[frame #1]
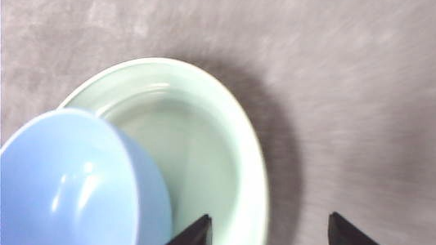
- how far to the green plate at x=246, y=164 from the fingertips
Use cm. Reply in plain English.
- Looks like 8.7 cm.
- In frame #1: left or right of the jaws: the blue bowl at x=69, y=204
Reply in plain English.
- Left, no doubt.
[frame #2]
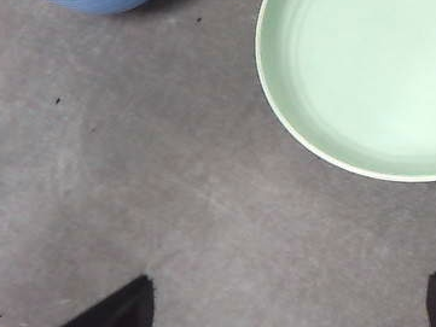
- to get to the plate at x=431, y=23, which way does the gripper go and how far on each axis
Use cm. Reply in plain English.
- Looks like 8.8 cm to the right, 2.9 cm up and 24.6 cm forward.
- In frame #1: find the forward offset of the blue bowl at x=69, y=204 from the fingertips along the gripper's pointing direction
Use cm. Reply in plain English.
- The blue bowl at x=69, y=204 is 11.0 cm ahead.
